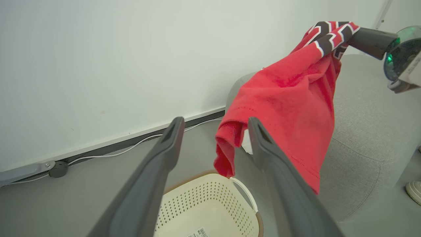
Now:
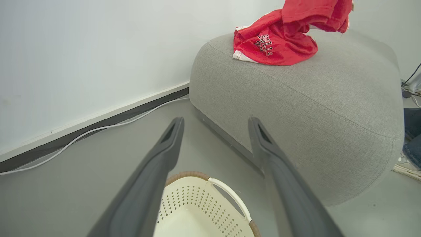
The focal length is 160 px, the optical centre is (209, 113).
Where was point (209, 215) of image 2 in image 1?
[229, 211]
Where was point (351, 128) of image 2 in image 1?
[343, 150]
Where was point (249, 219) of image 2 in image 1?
[256, 210]
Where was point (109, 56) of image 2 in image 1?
[171, 86]
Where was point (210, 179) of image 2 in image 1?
[231, 177]
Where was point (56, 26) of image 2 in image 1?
[145, 69]
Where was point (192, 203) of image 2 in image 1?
[217, 199]
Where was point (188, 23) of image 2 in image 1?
[228, 62]
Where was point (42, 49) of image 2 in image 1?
[136, 82]
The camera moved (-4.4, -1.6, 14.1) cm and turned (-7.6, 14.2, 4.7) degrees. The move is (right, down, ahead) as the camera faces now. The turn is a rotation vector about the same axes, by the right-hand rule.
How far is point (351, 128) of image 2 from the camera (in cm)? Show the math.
Match in image 1: (343, 150)
Lens distortion: too large to triangulate
Estimated depth ≈ 26.9 cm
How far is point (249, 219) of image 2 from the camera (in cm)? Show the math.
Match in image 1: (256, 210)
Lens distortion: small
Corrected for the turn = (256, 210) rotated by (7.6, -14.2, -4.7) degrees = (219, 177)
Shift in y = 177 - 219 = -42 px
Pixels from centre = 177 - 113 = 64 px
Depth = (focal length · move down - pixels from centre · move ahead) / shift = (160 · (-1.6) - 64 · 14.1) / (-42) = (-256 - 902.4) / (-42) = -1158.4 / (-42) = 27.6 cm
